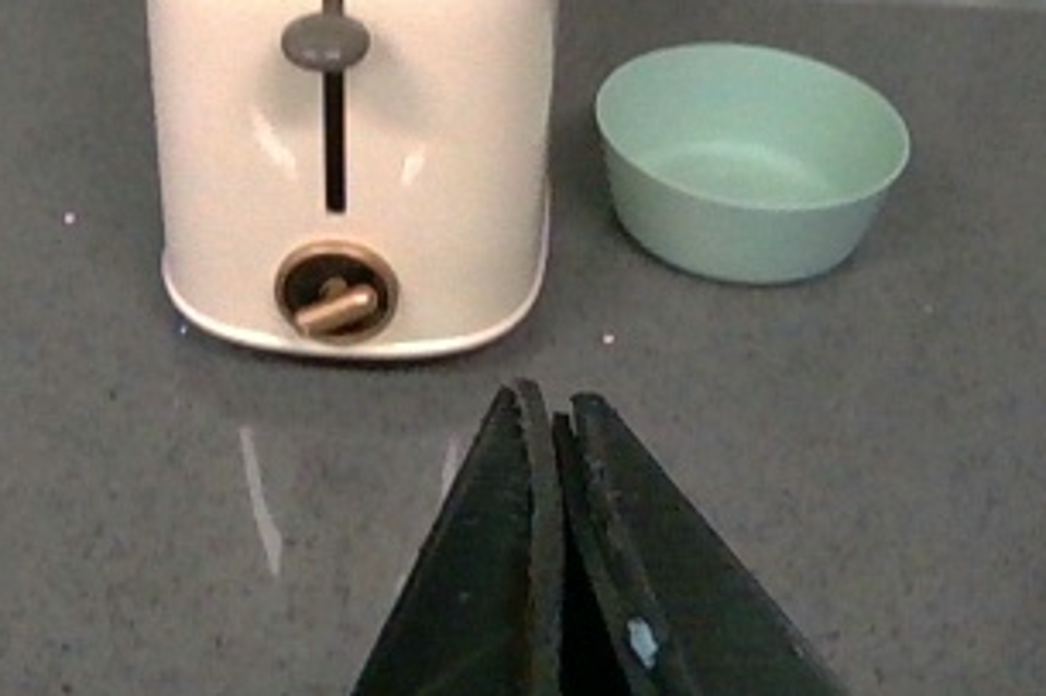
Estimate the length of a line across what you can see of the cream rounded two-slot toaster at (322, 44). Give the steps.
Actual size ≈ 11.9 cm
Edge pixels: (152, 44), (550, 44)
Size in the image = 550 - 152 = 398 px
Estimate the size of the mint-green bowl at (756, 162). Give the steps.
Actual size ≈ 11.2 cm
Edge pixels: (608, 164), (903, 164)
Size in the image = 903 - 608 = 295 px
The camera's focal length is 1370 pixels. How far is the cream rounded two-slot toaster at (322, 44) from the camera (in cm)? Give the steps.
Distance = focal length * actual size / size in the image = 1370 * 11.9 / 398 = 41.0 cm
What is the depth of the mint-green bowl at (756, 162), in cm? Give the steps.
Distance = focal length * actual size / size in the image = 1370 * 11.2 / 295 = 52.0 cm
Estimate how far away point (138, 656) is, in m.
0.37
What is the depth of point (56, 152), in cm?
57.9
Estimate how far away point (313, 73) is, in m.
0.39
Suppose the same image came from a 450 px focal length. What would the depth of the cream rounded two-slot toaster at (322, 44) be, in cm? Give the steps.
Distance = focal length * actual size / size in the image = 450 * 11.9 / 398 = 13.5 cm
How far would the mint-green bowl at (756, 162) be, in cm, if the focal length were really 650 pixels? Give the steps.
Distance = focal length * actual size / size in the image = 650 * 11.2 / 295 = 24.7 cm
